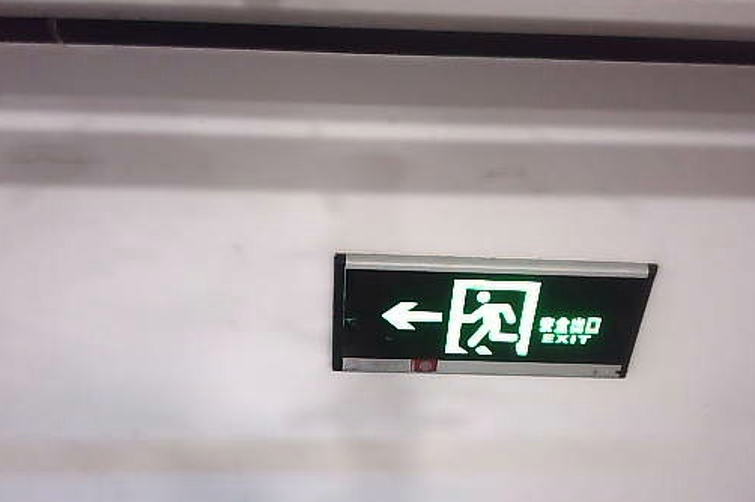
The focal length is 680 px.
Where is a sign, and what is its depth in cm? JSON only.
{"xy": [471, 316], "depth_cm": 80.4}
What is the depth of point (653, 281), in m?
0.786
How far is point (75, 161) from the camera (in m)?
0.677
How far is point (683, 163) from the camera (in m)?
0.703
